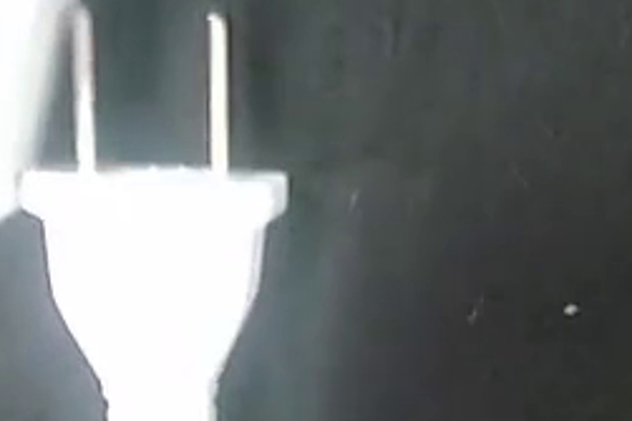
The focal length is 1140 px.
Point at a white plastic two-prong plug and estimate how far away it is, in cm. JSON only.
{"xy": [157, 248], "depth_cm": 10.7}
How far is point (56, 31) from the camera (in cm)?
10.3
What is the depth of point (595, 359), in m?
0.130
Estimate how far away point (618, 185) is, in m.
0.125
